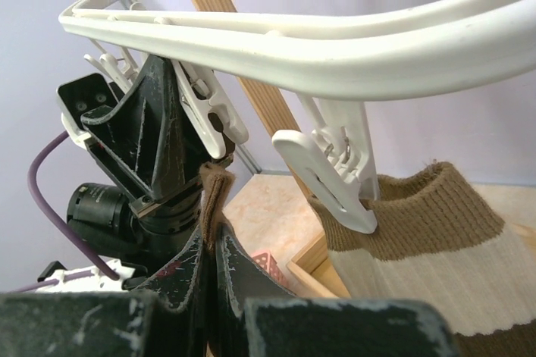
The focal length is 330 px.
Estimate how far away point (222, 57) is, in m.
0.102
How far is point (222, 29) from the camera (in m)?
0.116
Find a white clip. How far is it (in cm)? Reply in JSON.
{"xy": [198, 81], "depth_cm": 15.8}
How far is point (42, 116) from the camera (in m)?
0.860
